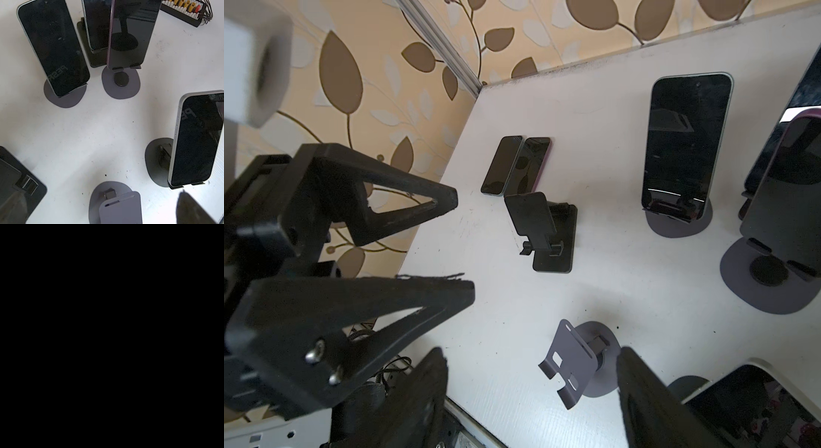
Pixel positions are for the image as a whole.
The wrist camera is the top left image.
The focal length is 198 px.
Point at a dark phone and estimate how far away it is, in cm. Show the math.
Location: (54, 42)
Edge pixels: (35, 53), (76, 35)
Span in the image = √((76 - 35)² + (53 - 35)²) = 45 px
Physical span ≈ 6.8 cm
Distance = focal length · physical span / span in the image = 198 · 6.8 / 45 = 29.9 cm
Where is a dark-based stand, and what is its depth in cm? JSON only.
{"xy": [157, 159], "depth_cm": 37.4}
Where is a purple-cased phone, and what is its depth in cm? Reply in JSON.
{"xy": [132, 27], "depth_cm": 30.2}
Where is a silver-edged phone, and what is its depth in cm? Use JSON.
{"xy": [198, 137], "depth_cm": 28.2}
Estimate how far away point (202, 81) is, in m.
0.451
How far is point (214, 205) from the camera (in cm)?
35.8
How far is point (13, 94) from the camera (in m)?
0.390
